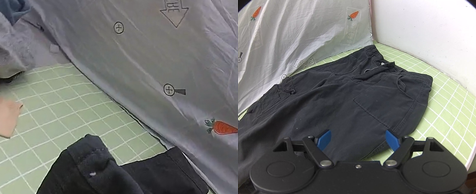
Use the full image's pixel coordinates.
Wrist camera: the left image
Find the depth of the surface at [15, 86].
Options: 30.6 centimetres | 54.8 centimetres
54.8 centimetres
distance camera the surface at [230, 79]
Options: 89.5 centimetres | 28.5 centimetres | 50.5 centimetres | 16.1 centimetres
50.5 centimetres
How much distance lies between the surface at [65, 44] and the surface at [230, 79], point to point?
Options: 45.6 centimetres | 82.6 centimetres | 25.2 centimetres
45.6 centimetres
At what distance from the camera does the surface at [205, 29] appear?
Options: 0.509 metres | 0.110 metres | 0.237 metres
0.509 metres
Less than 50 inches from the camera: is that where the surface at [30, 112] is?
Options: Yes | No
Yes
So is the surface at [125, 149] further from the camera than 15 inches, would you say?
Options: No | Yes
Yes
